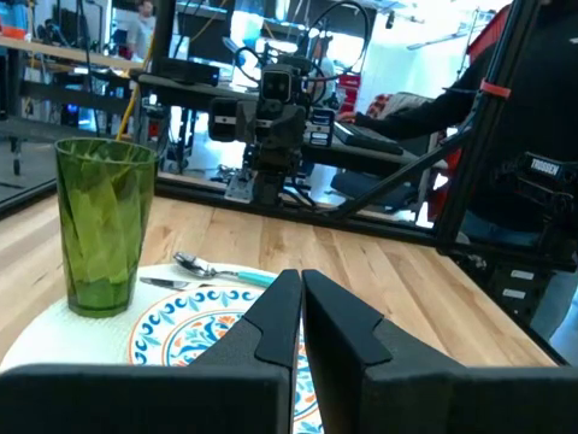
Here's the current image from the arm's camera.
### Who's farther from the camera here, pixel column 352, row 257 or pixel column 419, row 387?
pixel column 352, row 257

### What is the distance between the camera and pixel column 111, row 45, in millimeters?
2793

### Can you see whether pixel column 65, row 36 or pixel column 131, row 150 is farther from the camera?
pixel column 65, row 36

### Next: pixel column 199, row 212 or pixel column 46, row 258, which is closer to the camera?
pixel column 46, row 258

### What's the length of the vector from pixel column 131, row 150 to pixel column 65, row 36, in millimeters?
2766

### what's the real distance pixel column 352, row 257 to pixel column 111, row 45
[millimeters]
2892

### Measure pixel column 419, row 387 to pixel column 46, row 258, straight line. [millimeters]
500

